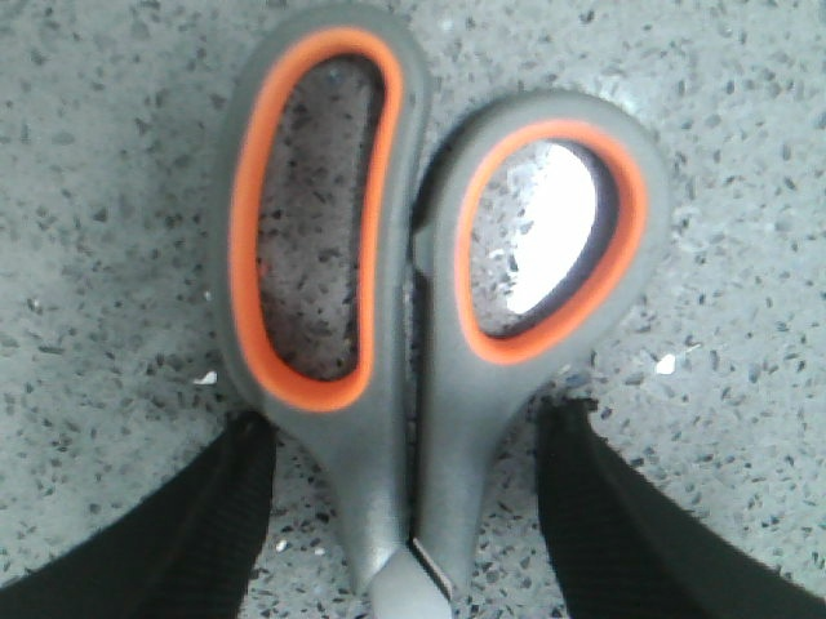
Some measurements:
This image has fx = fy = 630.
Should the hand be moved left or right to match up with the scissors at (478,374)? Answer: Right
From the hand camera, give the scissors's vertical offset from the gripper centerline. Give it in centimeters. Answer: Up by 1.6 cm
Estimate how far from the lens the scissors is. Give it in centimeters. Answer: 11.5 cm
